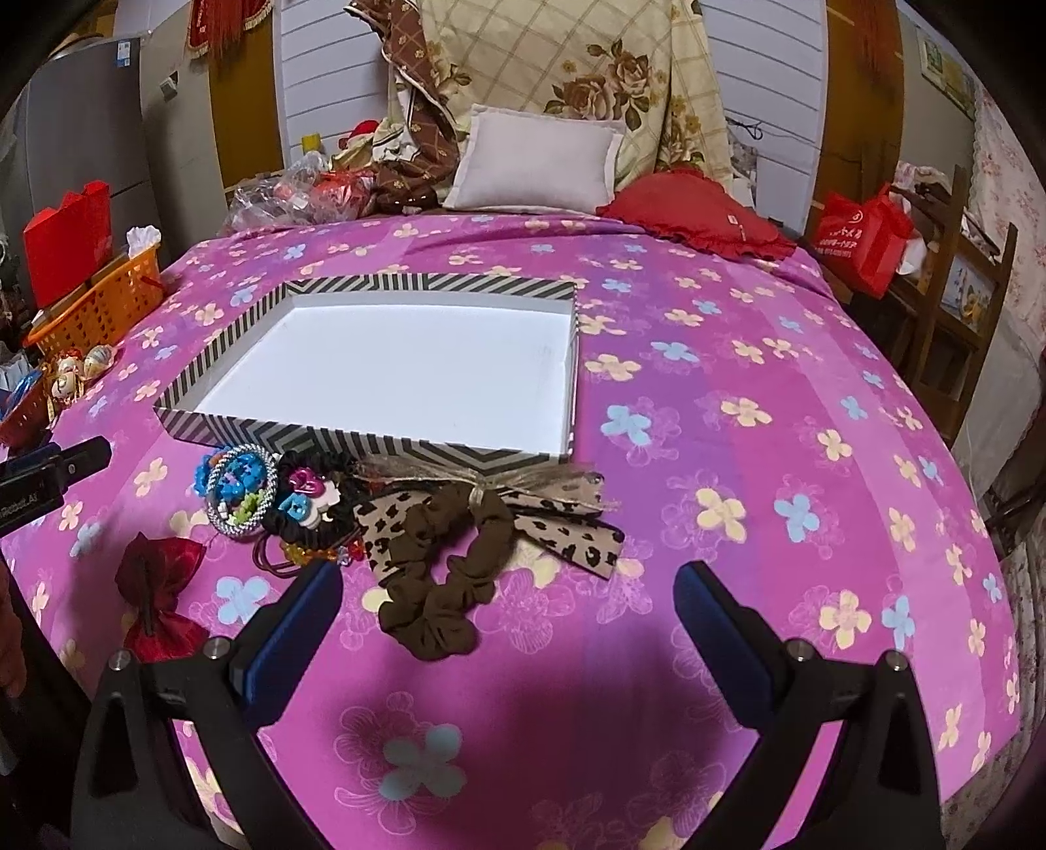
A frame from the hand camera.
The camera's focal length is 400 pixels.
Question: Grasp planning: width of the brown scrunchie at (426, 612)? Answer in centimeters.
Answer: ~5.3cm

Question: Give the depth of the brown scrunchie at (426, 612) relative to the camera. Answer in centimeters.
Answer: ~16.1cm

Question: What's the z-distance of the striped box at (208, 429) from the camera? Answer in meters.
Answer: ~0.234m

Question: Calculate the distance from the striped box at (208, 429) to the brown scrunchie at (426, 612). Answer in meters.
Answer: ~0.213m

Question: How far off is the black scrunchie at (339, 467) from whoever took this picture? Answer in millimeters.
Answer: ~218mm

